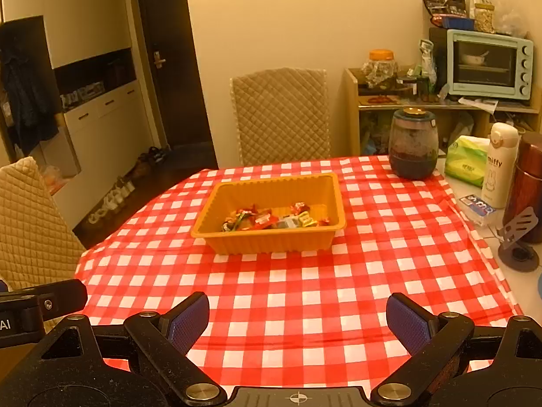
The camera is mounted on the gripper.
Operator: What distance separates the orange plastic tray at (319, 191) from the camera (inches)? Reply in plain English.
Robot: The orange plastic tray at (319, 191) appears at a camera distance of 28.6in.
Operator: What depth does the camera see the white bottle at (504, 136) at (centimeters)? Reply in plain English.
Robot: The camera is separated from the white bottle at (504, 136) by 56.5cm.
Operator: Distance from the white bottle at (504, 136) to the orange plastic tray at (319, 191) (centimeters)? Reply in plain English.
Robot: The white bottle at (504, 136) lies at a distance from the orange plastic tray at (319, 191) of about 42.5cm.
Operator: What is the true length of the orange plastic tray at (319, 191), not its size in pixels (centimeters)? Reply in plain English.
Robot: Physically, the orange plastic tray at (319, 191) is about 28.0cm in length.
